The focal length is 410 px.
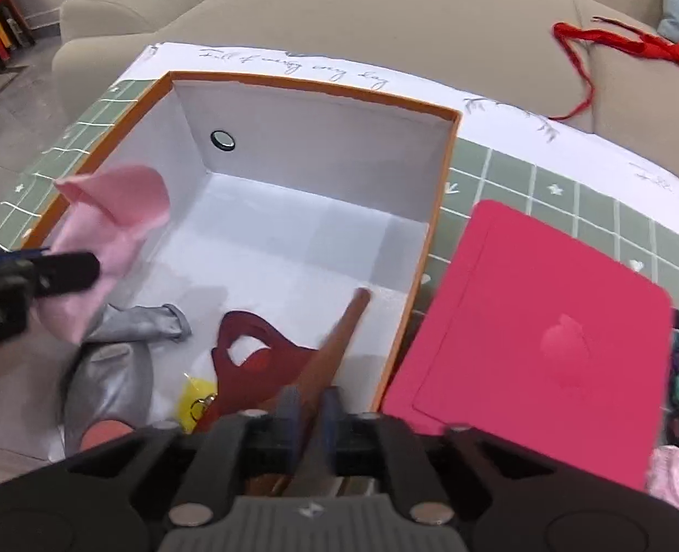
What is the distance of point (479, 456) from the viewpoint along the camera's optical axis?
2.88 inches

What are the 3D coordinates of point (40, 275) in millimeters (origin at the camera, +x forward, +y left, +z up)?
(122, 109, 2)

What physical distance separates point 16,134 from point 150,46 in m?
1.167

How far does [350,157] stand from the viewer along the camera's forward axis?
0.289 m

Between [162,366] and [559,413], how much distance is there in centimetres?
25.1

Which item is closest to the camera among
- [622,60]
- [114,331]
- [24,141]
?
[114,331]

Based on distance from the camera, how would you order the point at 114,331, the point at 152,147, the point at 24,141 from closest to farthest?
the point at 114,331, the point at 152,147, the point at 24,141

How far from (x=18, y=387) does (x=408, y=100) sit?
30.5 centimetres

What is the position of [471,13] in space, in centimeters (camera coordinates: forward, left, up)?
(53.8, -21.7, 42.1)

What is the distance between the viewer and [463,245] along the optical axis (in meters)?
0.174

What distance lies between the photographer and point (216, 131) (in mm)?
309

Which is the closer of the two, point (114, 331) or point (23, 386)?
point (23, 386)

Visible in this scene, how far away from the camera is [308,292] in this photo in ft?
0.970

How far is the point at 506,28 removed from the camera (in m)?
0.517

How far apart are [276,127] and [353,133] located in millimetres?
60

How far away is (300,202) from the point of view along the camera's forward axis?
1.102 feet

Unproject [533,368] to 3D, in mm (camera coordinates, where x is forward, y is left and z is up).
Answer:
(145, -76, -35)

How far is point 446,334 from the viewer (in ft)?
0.503

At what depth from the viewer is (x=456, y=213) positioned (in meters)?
0.331

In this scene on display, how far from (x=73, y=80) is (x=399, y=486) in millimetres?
939

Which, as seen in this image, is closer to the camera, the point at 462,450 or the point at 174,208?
the point at 462,450

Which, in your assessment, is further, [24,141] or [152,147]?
[24,141]

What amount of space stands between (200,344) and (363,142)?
0.181m
